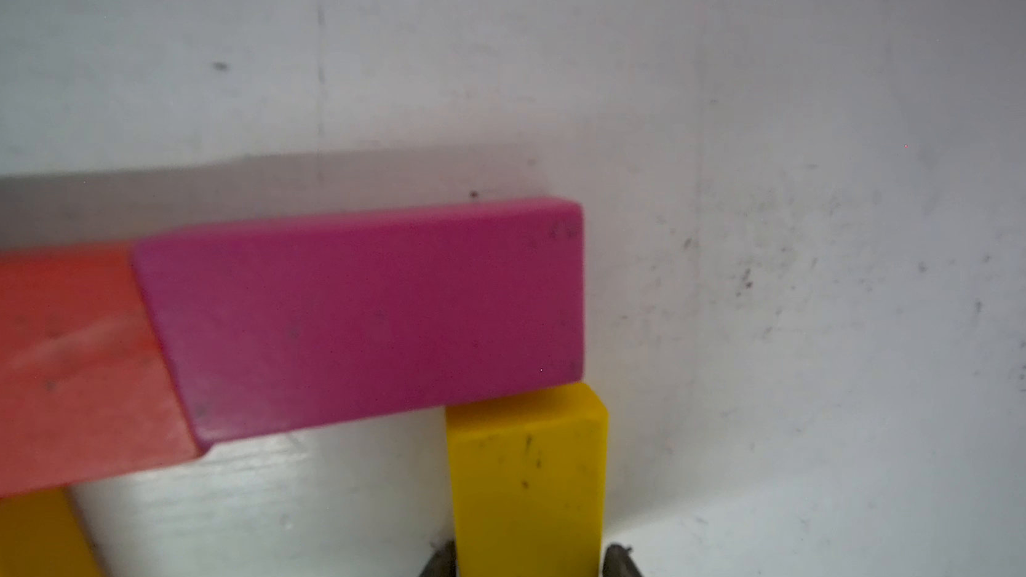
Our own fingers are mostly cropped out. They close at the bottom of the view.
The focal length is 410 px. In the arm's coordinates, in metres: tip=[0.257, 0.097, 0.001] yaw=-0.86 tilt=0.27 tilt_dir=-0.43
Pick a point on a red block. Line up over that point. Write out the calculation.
Red block: at (35, 368)
Spot straight below the gripper: (517, 570)
Gap right in the picture ≈ -0.058 m
Gap up in the picture ≈ 0.062 m
Picture right, in the arm's axes = (cos(yaw), sin(yaw)) = (cos(-0.86), sin(-0.86)) = (0.652, -0.758)
Picture up, in the arm's axes = (-sin(yaw), cos(yaw)) = (0.758, 0.652)
Move = gap right · picture right + gap up · picture up = -0.058 · (0.652, -0.758) + 0.062 · (0.758, 0.652) = (0.009, 0.084) m
Goal = tip + move = (0.257, 0.097) + (0.009, 0.084) = (0.266, 0.181) m
Length of the move = √(0.009² + 0.084²) = 0.084 m
Lined up before moving (within 0.02 m)? 0.084 ≥ 0.02, so no
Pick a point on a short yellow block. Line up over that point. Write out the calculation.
Short yellow block: at (527, 464)
Spot straight below the gripper: (517, 570)
Gap right in the picture ≈ -0.004 m
Gap up in the picture ≈ 0.039 m
Picture right, in the arm's axes = (cos(yaw), sin(yaw)) = (cos(-0.86), sin(-0.86)) = (0.652, -0.758)
Picture up, in the arm's axes = (-sin(yaw), cos(yaw)) = (0.758, 0.652)
Move = gap right · picture right + gap up · picture up = -0.004 · (0.652, -0.758) + 0.039 · (0.758, 0.652) = (0.027, 0.028) m
Goal = tip + move = (0.257, 0.097) + (0.027, 0.028) = (0.284, 0.125) m
Length of the move = √(0.027² + 0.028²) = 0.039 m
Lined up before moving (within 0.02 m)? 0.039 ≥ 0.02, so no
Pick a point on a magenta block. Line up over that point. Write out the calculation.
Magenta block: at (367, 309)
Spot straight below the gripper: (517, 570)
Gap right in the picture ≈ -0.024 m
Gap up in the picture ≈ 0.066 m
Picture right, in the arm's axes = (cos(yaw), sin(yaw)) = (cos(-0.86), sin(-0.86)) = (0.652, -0.758)
Picture up, in the arm's axes = (-sin(yaw), cos(yaw)) = (0.758, 0.652)
Move = gap right · picture right + gap up · picture up = -0.024 · (0.652, -0.758) + 0.066 · (0.758, 0.652) = (0.034, 0.061) m
Goal = tip + move = (0.257, 0.097) + (0.034, 0.061) = (0.291, 0.158) m
Length of the move = √(0.034² + 0.061²) = 0.070 m
Lined up before moving (within 0.02 m)? 0.070 ≥ 0.02, so no
